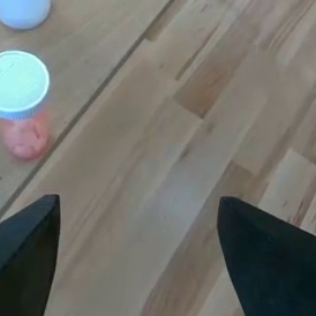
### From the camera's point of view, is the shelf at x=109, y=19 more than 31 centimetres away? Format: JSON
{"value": false}

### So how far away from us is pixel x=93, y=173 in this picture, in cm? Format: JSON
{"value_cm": 34.6}

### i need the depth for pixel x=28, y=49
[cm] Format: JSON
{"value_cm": 20.7}

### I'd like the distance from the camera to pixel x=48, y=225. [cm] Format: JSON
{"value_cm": 8.7}

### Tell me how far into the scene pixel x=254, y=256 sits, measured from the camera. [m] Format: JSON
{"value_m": 0.089}

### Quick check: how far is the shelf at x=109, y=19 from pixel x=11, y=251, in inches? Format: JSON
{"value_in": 7.5}

